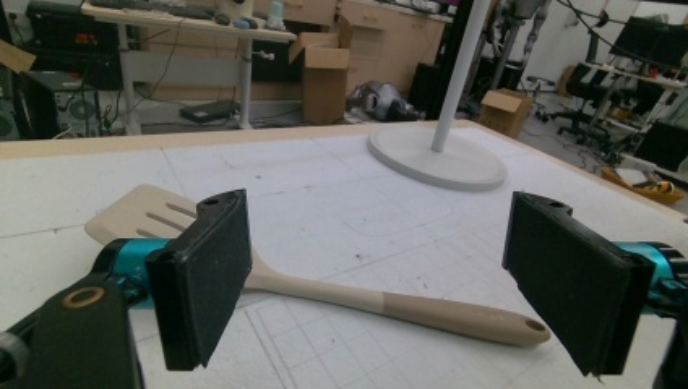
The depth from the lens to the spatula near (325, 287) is 0.25 meters.
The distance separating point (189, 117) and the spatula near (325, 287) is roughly 2.19 meters.
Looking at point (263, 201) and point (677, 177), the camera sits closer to point (263, 201).
